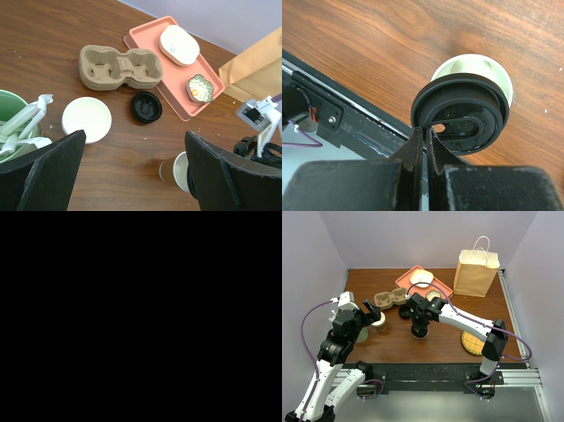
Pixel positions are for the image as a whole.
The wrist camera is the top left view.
Project the fingertip-to-green cup at 9,109 vector onto the approach axis: how long is it in mm?
97 millimeters

With respect to the gripper, is the green cup at 9,109 located on the left or on the right?
left

